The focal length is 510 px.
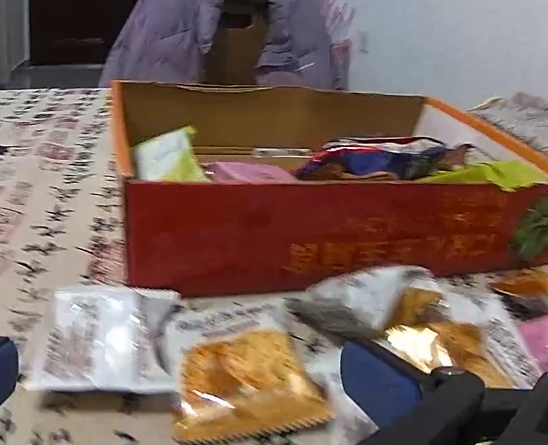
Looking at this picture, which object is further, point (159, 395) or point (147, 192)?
point (147, 192)

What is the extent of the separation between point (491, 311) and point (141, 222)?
0.176 m

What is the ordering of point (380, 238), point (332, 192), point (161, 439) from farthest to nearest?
point (380, 238) > point (332, 192) > point (161, 439)

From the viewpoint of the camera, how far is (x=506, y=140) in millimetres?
412

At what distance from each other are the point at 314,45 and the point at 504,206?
104.6 cm

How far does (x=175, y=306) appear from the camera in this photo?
260 millimetres

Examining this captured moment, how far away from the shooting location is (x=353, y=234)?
0.281m

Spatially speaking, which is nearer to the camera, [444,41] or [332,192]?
[332,192]

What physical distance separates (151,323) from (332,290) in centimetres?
8.8

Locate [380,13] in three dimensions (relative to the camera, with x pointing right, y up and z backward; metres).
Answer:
(0.439, 0.805, -1.839)

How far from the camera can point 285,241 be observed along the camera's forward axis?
0.269 meters

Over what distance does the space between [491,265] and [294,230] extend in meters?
0.163

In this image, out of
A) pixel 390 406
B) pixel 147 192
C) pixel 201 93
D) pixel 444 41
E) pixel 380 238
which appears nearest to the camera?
pixel 390 406

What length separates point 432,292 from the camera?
0.791 feet

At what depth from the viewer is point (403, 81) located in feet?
5.631

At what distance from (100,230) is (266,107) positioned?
214 mm

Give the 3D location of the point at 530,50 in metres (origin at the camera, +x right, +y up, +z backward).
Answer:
(0.650, 0.411, -1.090)

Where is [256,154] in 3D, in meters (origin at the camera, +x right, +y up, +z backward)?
(-0.016, 0.065, -0.484)

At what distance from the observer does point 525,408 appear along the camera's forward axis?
0.267 feet

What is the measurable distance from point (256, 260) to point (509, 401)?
19.0 cm

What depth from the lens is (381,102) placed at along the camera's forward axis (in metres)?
0.503

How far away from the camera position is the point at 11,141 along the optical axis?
45.0 cm

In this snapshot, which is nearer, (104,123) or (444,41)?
(104,123)
